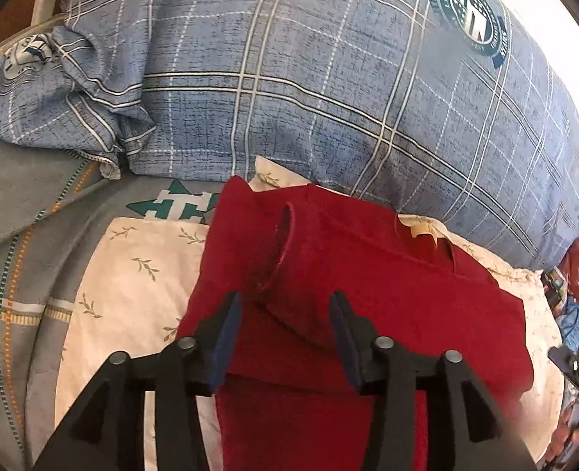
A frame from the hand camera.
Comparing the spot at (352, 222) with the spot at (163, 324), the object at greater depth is the spot at (352, 222).
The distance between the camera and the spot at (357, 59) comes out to 0.184 metres.
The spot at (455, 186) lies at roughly 0.257 metres from the camera.
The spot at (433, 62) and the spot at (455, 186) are 0.159 metres apart.
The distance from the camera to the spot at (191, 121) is 0.209 metres.
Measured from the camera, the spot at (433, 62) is 0.181 metres away.
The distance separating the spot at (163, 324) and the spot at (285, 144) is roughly 0.189 metres.
